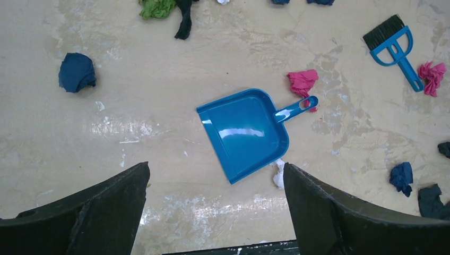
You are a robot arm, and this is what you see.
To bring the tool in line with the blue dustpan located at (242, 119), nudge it right.
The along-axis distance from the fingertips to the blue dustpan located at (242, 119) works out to 17.3 centimetres.
